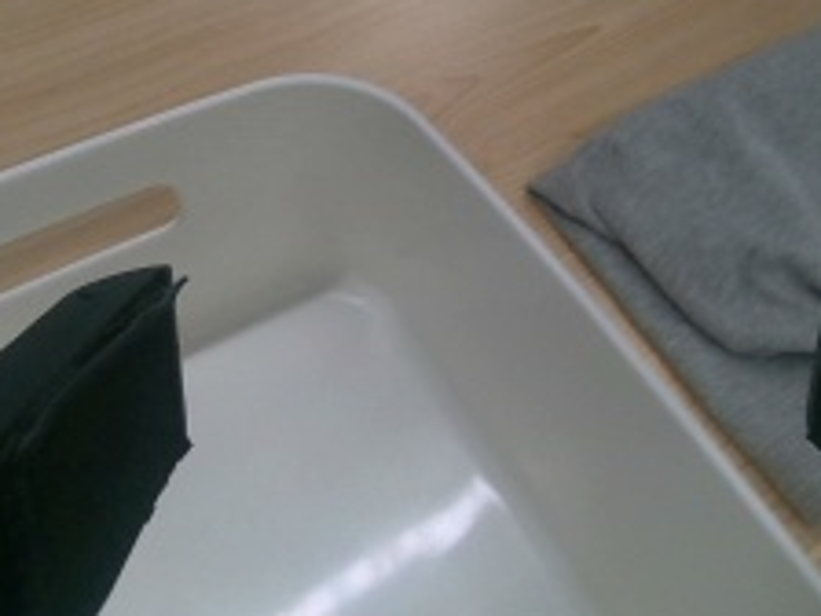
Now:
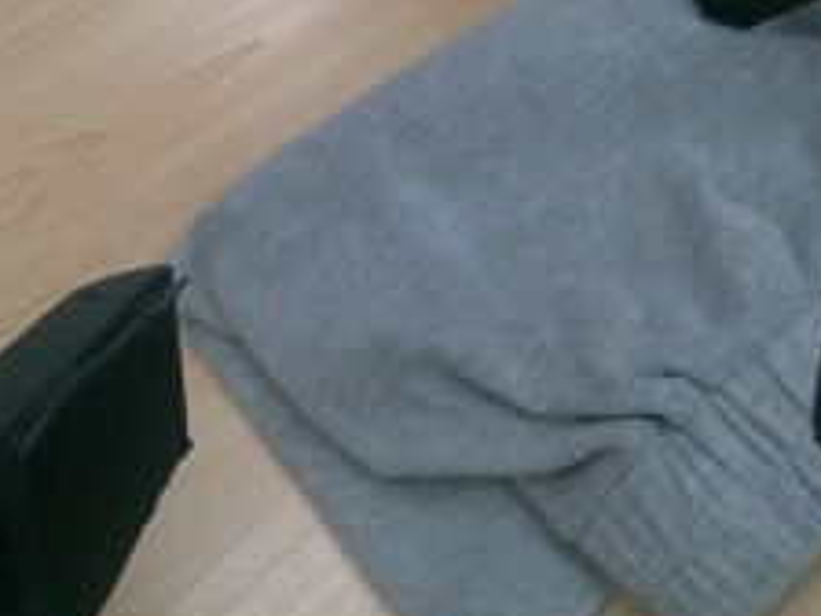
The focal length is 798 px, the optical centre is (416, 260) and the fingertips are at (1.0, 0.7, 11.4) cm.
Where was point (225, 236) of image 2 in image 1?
[608, 159]
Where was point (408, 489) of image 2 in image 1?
[748, 363]
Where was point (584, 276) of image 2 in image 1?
out of view
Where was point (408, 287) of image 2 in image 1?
[764, 212]
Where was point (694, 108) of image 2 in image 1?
out of view
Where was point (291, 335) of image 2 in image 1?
[664, 236]
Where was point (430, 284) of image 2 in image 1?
[782, 211]
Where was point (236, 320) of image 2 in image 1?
[616, 221]
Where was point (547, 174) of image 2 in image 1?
out of view
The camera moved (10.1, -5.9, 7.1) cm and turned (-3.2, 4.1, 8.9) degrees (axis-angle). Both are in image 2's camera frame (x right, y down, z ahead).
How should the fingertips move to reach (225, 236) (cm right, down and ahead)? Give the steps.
Same point in image 1: (608, 159)
Lens distortion: small
Corrected for the turn = (608, 159) rotated by (3.2, -4.1, -8.9) degrees = (529, 91)
Disparity in x = 529 - 225 = 304 px
Pixels from centre = 529 - 416 = 113 px
Depth = (focal length * move right - pixels from centre * move ahead) / disparity = (798 * 10.1 - 113 * 7.1) / 304 = (8059.8 - 802.3) / 304 = 7257.5 / 304 = 23.9 cm
Right of the camera = (x - centre x) * depth / focal length = (225 - 416) * 23.9 / 798 = -5.7 cm
Down from the camera = (y - centre y) * depth / focal length = (236 - 260) * 23.9 / 798 = -0.7 cm
From the fingertips = (right, down, depth) - fingertips = (-5.7, -0.7, 23.9) - (1.0, 0.7, 11.4) = (-6.7, -1.4, 12.5) cm
Between the fingers? no
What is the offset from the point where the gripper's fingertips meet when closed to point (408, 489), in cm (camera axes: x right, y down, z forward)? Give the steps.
Same point in image 1: (748, 363)
Lens distortion: small
Corrected for the turn = (748, 363) rotated by (3.2, -4.1, -8.9) degrees = (690, 269)
Disparity in x = 690 - 408 = 282 px
Pixels from centre = 690 - 416 = 274 px
Depth = (focal length * move right - pixels from centre * move ahead) / disparity = (798 * 10.1 - 274 * 7.1) / 282 = (8059.8 - 1945.4) / 282 = 6114.4 / 282 = 21.7 cm
Right of the camera = (x - centre x) * depth / focal length = (408 - 416) * 21.7 / 798 = -0.2 cm
Down from the camera = (y - centre y) * depth / focal length = (489 - 260) * 21.7 / 798 = 6.2 cm
From the fingertips = (right, down, depth) - fingertips = (-0.2, 6.2, 21.7) - (1.0, 0.7, 11.4) = (-1.2, 5.5, 10.3) cm
Between the fingers? no
